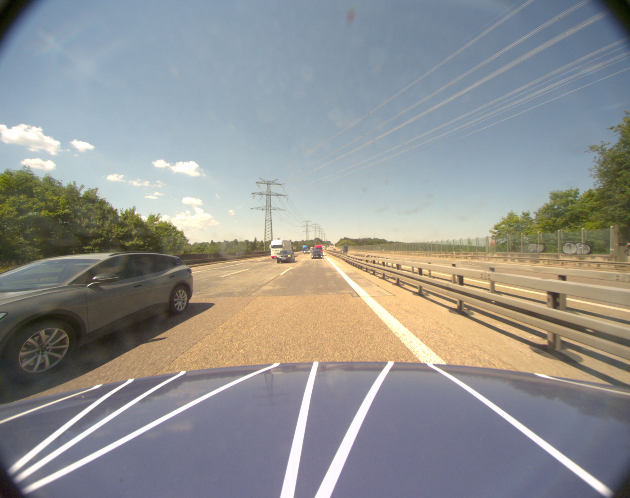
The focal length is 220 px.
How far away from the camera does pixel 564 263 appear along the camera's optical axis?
22.3 metres

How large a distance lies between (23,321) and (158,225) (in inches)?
1283

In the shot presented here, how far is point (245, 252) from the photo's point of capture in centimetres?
4788

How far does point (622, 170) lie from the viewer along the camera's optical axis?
18712 millimetres

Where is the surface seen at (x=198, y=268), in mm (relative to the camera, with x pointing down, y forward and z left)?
(1805, 22983, 12248)

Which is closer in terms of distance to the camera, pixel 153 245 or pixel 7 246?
pixel 7 246

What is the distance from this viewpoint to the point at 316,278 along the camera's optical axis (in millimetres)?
12364

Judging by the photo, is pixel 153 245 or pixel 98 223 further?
pixel 153 245

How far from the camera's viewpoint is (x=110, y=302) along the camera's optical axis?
374 cm

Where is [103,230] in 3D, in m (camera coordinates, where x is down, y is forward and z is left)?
(-1.91, 20.59, 19.80)

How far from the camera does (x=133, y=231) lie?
2278 cm

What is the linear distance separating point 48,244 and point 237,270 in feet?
51.8

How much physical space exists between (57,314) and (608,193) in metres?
37.7

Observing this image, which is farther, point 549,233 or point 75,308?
point 549,233

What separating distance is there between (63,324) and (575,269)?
3124 centimetres

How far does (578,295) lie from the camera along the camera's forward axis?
16.2 feet

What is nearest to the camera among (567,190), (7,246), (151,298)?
(151,298)

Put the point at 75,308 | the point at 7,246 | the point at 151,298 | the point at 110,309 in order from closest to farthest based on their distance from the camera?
1. the point at 75,308
2. the point at 110,309
3. the point at 151,298
4. the point at 7,246

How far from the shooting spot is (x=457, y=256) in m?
38.3

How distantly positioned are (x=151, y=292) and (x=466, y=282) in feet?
21.8

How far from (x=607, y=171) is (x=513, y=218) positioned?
12.9 meters

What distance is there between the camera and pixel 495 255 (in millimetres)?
31065

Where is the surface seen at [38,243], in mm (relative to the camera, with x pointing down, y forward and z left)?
(-700, 18529, 23247)
